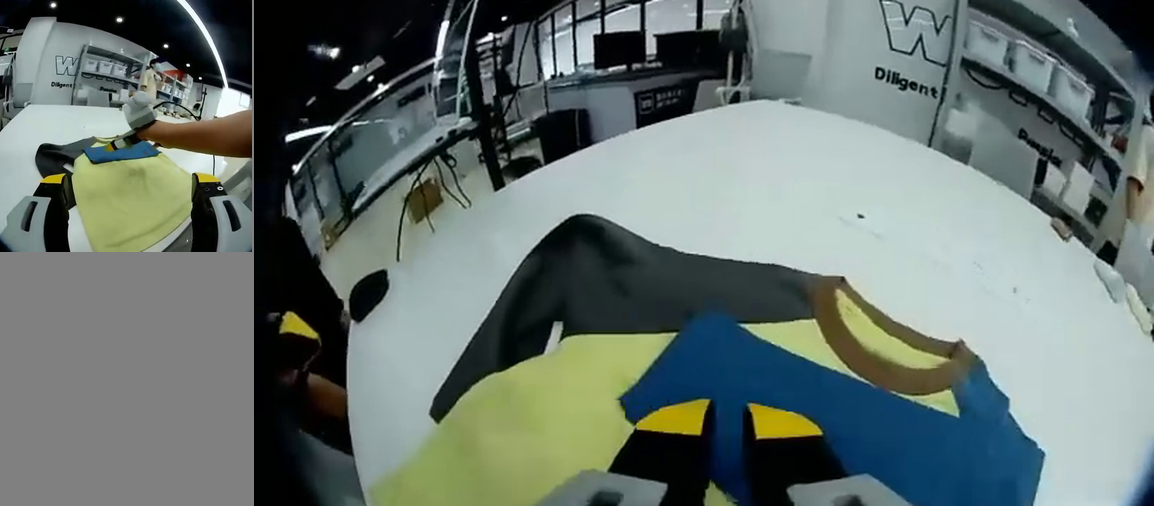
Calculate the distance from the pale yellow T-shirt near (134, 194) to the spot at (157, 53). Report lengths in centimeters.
442.4 cm.
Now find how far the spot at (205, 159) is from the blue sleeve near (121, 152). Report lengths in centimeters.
42.3 cm.
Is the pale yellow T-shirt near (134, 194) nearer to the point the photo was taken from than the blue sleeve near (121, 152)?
Yes.
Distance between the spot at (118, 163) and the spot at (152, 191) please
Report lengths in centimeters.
13.9 cm.
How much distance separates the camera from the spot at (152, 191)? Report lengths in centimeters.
24.0 cm.
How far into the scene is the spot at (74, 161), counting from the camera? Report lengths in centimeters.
28.9 cm.
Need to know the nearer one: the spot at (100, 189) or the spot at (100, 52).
The spot at (100, 189).
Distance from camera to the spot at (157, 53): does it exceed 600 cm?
No.
